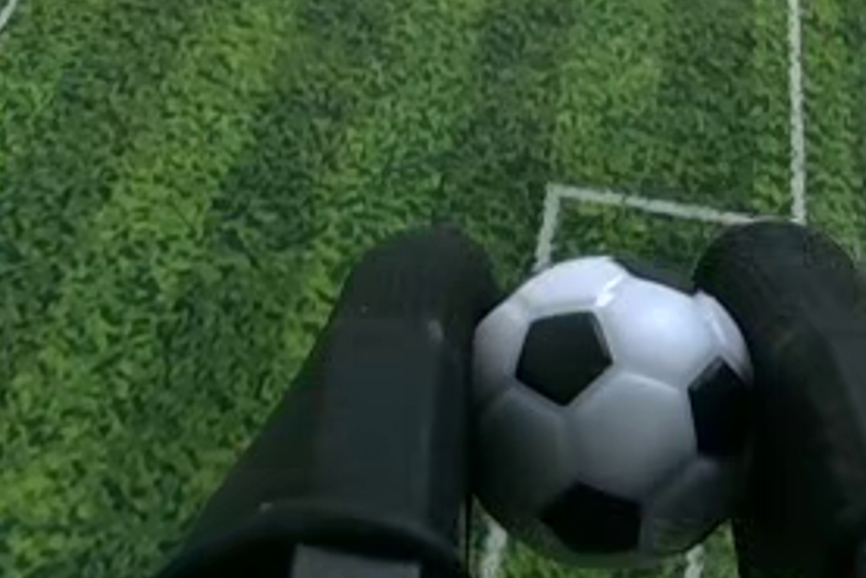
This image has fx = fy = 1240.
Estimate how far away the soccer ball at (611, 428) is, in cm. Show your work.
Real size: about 2.1 cm
Opposite edges: (611, 260), (611, 563)
Size in pixels = 563 - 260 = 303 px
Distance from the camera = focal length * real size / size in pixels = 1240 * 2.1 / 303 = 8.6 cm
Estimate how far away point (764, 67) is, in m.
0.170
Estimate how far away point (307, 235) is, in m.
0.147
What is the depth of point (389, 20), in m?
0.175
